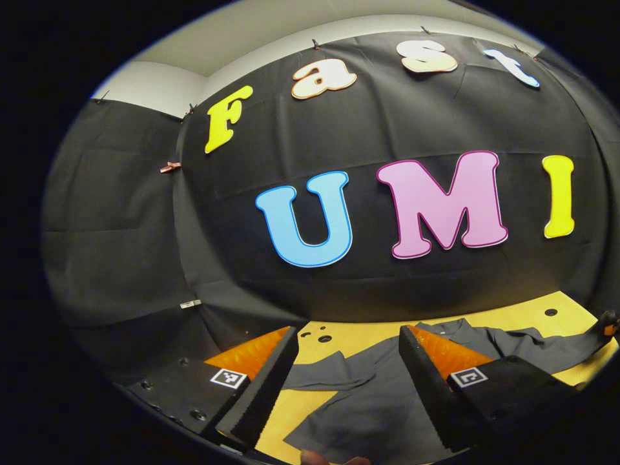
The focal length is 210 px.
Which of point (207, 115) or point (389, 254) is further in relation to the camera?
point (207, 115)

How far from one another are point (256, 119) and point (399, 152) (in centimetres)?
53.1

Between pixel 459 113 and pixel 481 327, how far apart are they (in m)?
0.753

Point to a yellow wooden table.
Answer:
(516, 320)

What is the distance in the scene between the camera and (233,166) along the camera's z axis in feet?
2.364

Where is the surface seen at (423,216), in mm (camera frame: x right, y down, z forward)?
(304, -53, 494)

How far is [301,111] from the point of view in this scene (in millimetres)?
582

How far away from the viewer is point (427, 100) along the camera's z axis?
412 millimetres

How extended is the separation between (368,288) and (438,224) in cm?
32.3

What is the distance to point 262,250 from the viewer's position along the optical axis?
745 millimetres

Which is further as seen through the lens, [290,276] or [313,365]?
[290,276]

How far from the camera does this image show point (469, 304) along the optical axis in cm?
49.7

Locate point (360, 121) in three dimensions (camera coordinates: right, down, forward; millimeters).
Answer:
(133, -377, 517)

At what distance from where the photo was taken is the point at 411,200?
50.0 cm

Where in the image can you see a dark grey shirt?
[374, 394]

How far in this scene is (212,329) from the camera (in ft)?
2.718

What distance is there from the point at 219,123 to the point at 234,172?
29.9 centimetres

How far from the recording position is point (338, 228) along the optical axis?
2.001 ft

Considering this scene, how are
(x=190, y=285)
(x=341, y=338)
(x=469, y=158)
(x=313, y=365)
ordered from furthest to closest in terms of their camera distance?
(x=190, y=285) > (x=341, y=338) > (x=313, y=365) > (x=469, y=158)
